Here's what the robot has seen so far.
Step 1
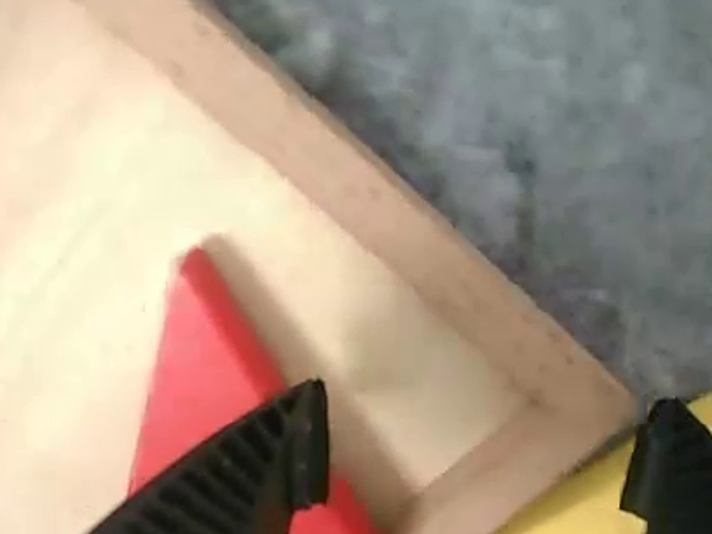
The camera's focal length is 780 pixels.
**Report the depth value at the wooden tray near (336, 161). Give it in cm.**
Approximately 11.0 centimeters

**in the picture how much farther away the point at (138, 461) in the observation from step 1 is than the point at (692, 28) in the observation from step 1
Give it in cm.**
Approximately 2.2 centimeters

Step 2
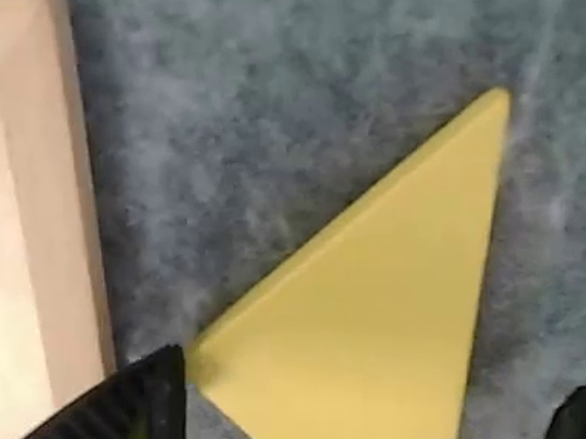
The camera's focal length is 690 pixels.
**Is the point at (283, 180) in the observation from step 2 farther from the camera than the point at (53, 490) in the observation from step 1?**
No

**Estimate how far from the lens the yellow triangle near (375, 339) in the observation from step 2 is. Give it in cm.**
Approximately 11.5 centimeters

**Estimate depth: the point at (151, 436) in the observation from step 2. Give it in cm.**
Approximately 10.7 centimeters

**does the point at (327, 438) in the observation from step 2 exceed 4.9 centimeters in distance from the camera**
Yes

